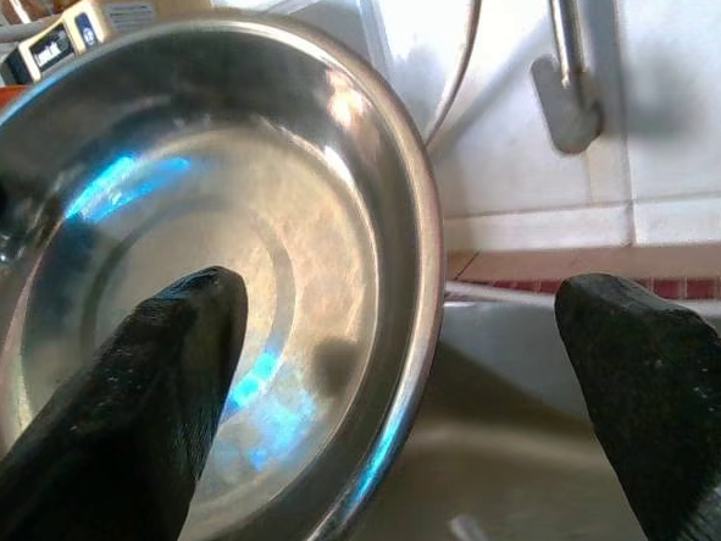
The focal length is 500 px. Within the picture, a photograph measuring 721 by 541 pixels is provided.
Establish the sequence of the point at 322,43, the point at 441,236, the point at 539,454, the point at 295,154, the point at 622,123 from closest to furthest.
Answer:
the point at 441,236 < the point at 322,43 < the point at 295,154 < the point at 622,123 < the point at 539,454

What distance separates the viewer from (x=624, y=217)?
0.394 metres

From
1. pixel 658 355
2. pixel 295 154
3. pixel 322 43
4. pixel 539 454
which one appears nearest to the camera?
pixel 658 355

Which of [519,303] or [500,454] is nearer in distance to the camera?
[519,303]

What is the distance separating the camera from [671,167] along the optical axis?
1.188ft

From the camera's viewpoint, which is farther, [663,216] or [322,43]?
[663,216]

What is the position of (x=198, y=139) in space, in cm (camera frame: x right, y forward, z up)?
(-5.1, 15.5, 4.1)

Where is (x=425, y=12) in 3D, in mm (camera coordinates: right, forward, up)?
(55, 411, 219)

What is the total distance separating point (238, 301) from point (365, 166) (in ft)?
0.164

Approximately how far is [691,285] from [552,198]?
13.2 centimetres

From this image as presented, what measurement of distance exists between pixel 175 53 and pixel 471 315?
1.034 ft

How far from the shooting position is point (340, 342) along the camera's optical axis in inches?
4.92

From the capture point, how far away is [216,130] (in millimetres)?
154

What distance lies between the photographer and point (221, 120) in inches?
6.02

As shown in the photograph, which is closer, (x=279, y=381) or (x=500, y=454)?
(x=279, y=381)

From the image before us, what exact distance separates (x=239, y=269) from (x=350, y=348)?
4.6 cm

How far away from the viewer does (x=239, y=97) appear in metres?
0.148

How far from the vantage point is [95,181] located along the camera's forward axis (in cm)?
16.3

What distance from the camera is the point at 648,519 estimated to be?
71 mm

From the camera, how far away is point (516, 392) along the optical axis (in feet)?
1.349

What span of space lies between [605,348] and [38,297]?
0.543ft

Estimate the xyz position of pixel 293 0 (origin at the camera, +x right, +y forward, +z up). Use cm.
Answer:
(-6.7, 48.2, 26.8)

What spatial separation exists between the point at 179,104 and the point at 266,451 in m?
0.107
